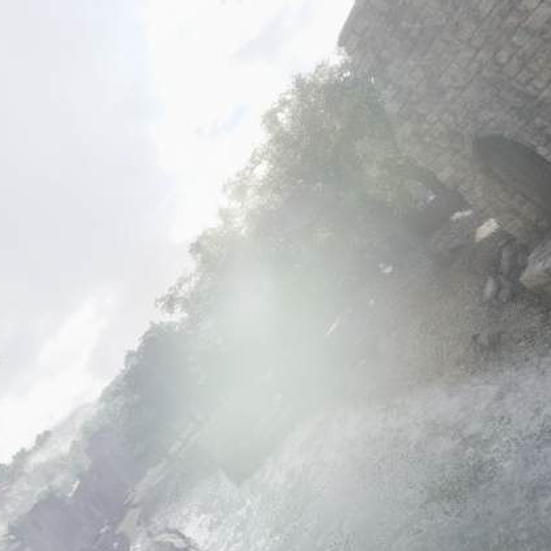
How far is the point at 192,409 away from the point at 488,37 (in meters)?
77.8

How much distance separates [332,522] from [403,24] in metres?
18.1

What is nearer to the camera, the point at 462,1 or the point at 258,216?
the point at 462,1

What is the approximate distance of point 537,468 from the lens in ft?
36.5

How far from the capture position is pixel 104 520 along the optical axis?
72369mm

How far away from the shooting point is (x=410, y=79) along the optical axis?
14.2 metres

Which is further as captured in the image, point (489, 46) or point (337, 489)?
point (337, 489)

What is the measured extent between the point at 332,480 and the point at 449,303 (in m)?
9.36

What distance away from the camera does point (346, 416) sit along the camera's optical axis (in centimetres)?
2196

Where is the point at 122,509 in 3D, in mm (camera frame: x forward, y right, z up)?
(58262, -21183, -31978)

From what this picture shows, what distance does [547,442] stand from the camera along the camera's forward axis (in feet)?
37.2

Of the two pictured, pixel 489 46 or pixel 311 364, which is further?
pixel 311 364

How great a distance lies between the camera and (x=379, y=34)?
543 inches

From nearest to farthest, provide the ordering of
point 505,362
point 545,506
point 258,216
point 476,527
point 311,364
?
point 545,506, point 476,527, point 505,362, point 258,216, point 311,364

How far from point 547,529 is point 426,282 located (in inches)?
561

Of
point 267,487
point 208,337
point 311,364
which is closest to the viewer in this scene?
point 267,487

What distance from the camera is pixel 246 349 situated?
114ft

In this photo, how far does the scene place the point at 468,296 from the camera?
725 inches

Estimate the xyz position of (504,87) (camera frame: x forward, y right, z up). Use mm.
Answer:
(12831, 6740, 5632)

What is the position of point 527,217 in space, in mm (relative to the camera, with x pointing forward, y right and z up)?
(14953, 8455, 2016)

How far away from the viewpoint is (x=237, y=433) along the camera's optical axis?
103 ft

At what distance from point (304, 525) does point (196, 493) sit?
20.0m

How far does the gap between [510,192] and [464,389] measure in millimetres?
6889
